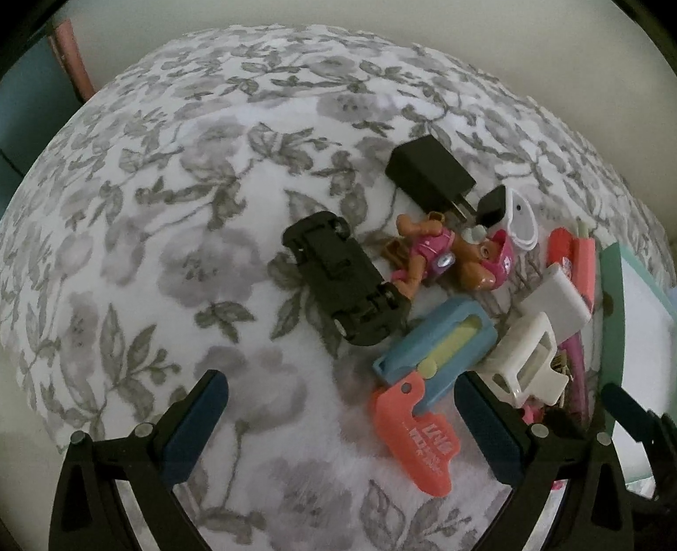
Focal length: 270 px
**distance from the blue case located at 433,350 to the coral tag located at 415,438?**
0.05 meters

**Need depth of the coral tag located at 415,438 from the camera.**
0.11 meters

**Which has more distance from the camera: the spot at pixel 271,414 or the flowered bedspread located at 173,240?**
the flowered bedspread located at 173,240

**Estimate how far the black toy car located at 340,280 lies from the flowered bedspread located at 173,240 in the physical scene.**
0.12 meters

